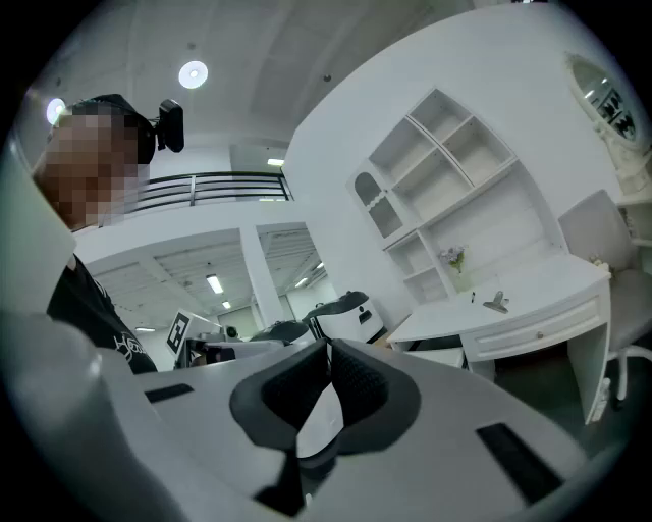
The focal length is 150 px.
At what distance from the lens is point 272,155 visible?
340.6 cm

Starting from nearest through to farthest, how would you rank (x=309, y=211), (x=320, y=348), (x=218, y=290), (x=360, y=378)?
1. (x=360, y=378)
2. (x=320, y=348)
3. (x=309, y=211)
4. (x=218, y=290)

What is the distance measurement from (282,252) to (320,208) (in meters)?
1.914

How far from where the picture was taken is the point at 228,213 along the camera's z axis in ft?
6.236

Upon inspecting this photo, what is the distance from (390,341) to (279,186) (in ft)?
10.765

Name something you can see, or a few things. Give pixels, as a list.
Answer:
- clip [496, 301]

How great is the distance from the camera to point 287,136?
3215 millimetres

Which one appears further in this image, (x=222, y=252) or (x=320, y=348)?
(x=222, y=252)

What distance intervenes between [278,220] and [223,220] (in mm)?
808

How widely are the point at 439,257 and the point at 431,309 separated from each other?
0.352 m

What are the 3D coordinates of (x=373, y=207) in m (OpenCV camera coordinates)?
(0.355, -0.440, 1.118)

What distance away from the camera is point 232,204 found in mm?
1979

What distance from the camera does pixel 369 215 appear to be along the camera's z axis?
1.161 meters

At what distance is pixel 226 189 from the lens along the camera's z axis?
228.5 cm

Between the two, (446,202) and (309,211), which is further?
(309,211)

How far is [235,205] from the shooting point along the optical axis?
2003mm

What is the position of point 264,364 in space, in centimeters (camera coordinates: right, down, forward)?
(-3.4, 5.4, 7.0)

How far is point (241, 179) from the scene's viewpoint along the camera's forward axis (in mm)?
2555
